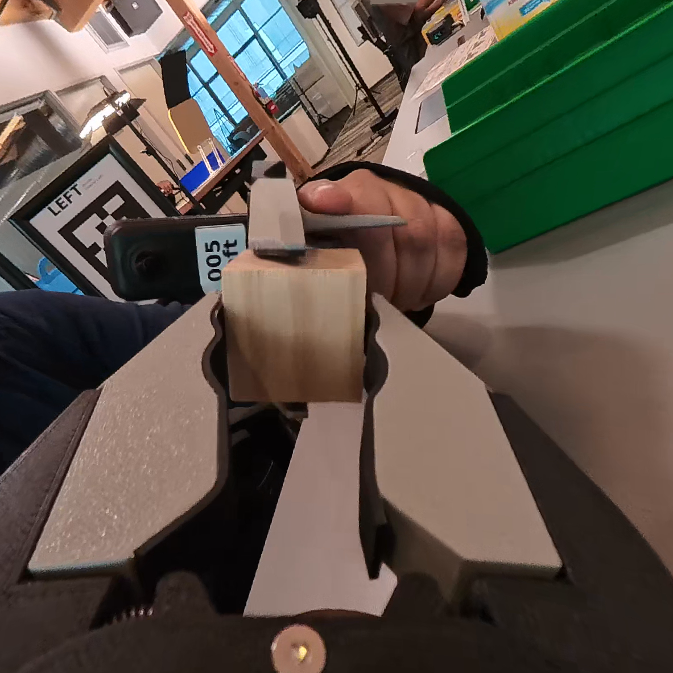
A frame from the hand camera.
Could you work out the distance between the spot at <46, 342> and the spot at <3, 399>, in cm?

Somewhere around 6.4 cm.

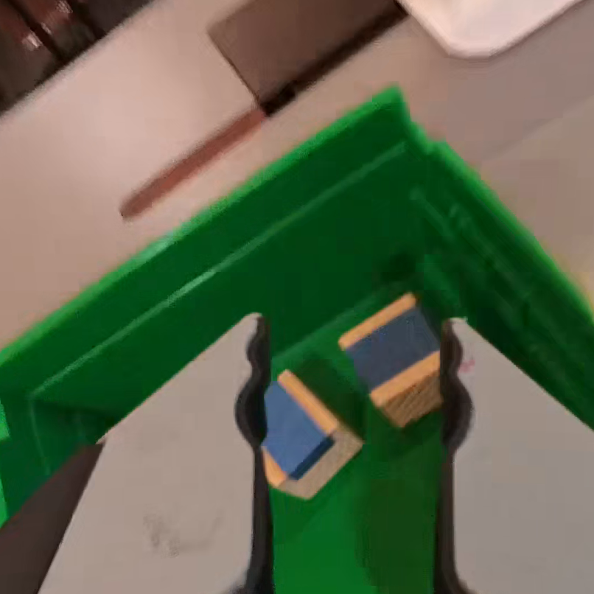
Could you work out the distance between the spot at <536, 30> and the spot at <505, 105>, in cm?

Somewhere around 5.3 cm.

